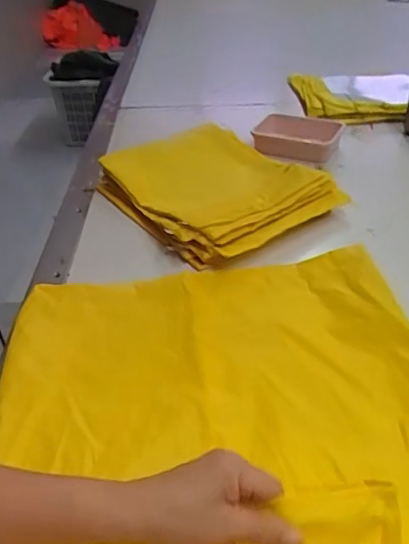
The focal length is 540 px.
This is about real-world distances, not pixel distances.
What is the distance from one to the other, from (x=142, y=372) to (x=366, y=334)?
0.271 m

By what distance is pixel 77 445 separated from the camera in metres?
0.562

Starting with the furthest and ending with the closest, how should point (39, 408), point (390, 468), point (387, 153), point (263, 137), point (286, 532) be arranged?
point (387, 153) → point (263, 137) → point (39, 408) → point (390, 468) → point (286, 532)

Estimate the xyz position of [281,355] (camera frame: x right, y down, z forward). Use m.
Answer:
(0.093, 0.100, 0.652)

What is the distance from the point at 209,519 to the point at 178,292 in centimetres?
38.5

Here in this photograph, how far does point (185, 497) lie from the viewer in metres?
0.359

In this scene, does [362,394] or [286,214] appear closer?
[362,394]

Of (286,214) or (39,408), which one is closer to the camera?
(39,408)

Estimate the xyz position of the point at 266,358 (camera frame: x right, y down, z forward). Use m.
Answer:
(0.074, 0.104, 0.648)

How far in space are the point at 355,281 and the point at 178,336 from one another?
25.2 cm

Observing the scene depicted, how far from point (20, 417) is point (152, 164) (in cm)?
51.4

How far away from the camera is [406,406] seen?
56.3 cm

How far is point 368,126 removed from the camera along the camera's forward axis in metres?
1.267

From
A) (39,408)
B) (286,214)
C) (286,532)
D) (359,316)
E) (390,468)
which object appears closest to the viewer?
(286,532)

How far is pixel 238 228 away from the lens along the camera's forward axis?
812 mm

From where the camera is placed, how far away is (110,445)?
1.793 feet

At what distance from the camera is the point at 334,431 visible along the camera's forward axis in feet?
1.836

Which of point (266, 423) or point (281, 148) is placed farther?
point (281, 148)

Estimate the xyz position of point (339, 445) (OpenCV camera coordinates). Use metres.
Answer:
(0.137, 0.176, 0.548)

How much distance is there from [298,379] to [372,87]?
1.288m

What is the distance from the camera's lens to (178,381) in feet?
2.010

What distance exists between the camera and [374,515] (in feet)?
1.257

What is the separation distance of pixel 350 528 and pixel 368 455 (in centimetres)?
16.8
